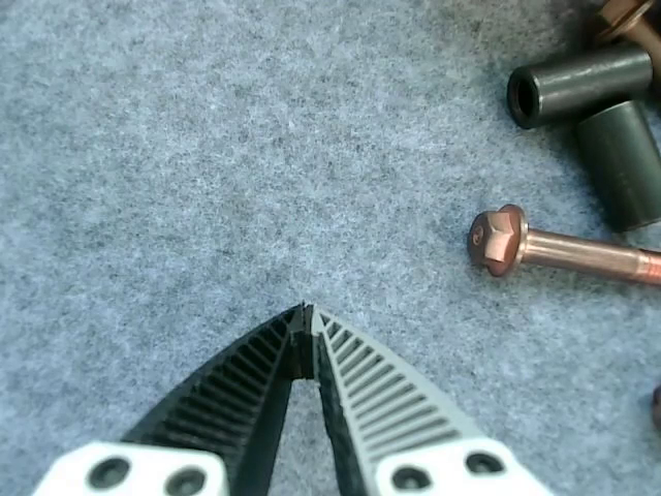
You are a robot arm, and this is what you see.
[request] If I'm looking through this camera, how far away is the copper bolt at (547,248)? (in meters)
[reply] 0.124
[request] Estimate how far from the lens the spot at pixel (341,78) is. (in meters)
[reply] 0.139
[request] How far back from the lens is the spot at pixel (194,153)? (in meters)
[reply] 0.136
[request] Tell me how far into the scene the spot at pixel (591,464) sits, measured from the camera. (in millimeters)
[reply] 132
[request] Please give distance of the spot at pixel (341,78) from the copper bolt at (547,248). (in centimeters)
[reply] 7.6
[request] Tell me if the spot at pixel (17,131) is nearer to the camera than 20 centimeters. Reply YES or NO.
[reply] YES
